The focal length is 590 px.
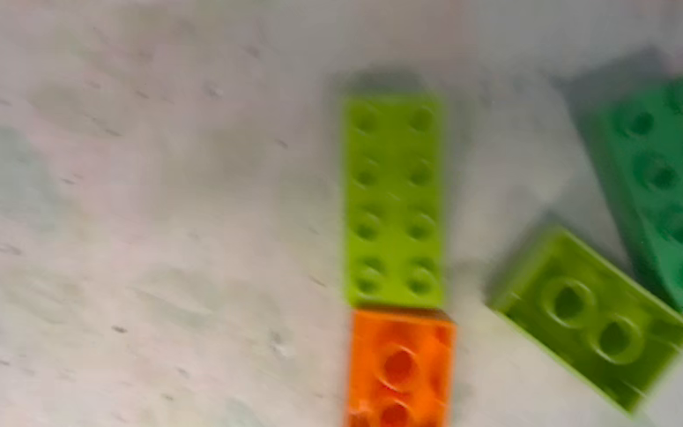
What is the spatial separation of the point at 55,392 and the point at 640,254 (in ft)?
0.693

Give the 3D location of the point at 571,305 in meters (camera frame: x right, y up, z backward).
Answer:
(0.068, -0.026, -0.201)

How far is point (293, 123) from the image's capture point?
0.219 metres

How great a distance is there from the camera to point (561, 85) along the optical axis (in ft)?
0.717

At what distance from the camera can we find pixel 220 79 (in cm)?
21.9

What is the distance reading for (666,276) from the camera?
0.199m

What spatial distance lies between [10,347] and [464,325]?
0.174m

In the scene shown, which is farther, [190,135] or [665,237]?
[190,135]

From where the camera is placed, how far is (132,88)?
0.219 meters

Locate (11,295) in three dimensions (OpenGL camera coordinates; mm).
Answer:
(-133, -31, -220)

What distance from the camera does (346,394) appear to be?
0.658ft

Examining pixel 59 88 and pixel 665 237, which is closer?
pixel 665 237

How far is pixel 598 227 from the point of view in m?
0.219

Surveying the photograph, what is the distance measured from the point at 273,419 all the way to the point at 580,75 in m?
0.155

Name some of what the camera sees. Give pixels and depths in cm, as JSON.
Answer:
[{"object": "upturned lime brick", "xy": [591, 317], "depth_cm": 20.0}, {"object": "orange brick", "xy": [399, 394], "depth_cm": 20.0}]

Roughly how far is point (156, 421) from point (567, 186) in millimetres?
167

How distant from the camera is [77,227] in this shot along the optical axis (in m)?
0.219
